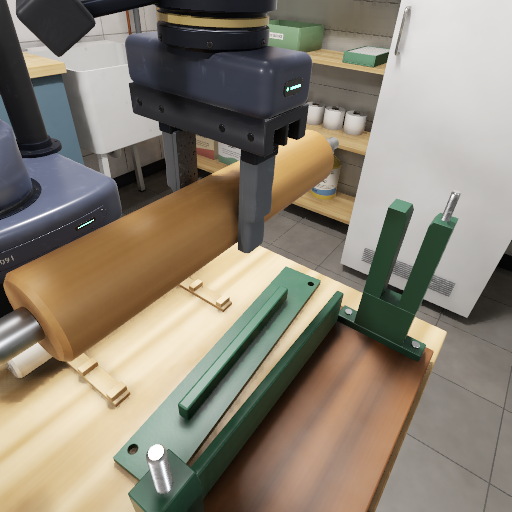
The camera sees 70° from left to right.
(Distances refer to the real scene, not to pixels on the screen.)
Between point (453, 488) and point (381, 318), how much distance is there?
3.240ft

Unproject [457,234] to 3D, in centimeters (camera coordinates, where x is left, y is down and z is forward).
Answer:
(-78.2, -8.3, 142.8)

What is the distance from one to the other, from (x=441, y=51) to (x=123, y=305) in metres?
1.371

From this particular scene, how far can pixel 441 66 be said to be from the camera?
3.939 feet

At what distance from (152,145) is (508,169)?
2.107 m

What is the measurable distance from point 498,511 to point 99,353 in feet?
4.003

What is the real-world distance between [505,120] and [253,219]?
128.0 centimetres

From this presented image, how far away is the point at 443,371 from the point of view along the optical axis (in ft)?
4.632

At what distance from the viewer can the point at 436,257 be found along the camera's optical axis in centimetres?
36.4

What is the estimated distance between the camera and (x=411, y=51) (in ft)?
4.036

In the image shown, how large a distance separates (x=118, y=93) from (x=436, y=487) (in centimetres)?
182.0

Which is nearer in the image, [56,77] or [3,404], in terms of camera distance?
[3,404]

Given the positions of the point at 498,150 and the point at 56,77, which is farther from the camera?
the point at 56,77

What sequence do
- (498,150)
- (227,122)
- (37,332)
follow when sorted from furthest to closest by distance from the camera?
(498,150)
(227,122)
(37,332)

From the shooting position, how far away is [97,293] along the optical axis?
0.615 feet

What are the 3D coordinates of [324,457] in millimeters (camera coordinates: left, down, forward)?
(-65, 191, 349)

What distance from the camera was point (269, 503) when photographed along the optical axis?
317 millimetres

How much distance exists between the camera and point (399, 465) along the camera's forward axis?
113.1 centimetres

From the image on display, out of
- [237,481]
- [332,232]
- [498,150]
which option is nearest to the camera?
[237,481]

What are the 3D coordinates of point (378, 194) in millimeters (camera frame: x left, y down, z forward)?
(-514, -258, 1542)

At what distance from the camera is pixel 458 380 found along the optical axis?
138.3cm

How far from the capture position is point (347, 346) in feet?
1.496

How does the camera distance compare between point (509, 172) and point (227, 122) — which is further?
point (509, 172)
